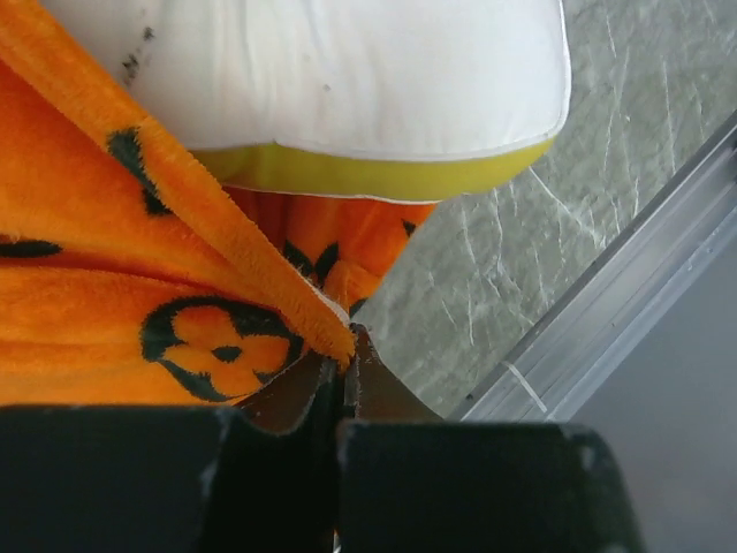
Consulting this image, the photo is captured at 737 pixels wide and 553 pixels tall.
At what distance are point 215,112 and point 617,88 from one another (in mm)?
323

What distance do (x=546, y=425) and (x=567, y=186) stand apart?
0.356 meters

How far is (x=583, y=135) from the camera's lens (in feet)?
1.130

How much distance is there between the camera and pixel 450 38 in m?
0.173

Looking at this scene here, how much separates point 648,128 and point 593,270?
12.3 centimetres

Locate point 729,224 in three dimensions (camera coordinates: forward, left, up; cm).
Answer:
(41.9, -34.1, 5.2)

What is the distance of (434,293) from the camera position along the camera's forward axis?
32.8cm

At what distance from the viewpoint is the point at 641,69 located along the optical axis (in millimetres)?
351

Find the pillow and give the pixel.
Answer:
[344, 70]

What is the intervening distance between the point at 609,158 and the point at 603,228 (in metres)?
0.056

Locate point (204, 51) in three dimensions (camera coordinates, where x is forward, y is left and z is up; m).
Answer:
(0.155, 0.056, 0.079)

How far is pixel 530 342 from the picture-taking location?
368 millimetres

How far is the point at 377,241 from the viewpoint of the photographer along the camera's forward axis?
0.925 feet

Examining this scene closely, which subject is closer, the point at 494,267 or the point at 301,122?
the point at 301,122

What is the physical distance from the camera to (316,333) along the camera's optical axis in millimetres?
120

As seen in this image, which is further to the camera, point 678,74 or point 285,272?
point 678,74

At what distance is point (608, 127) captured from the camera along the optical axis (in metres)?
0.351
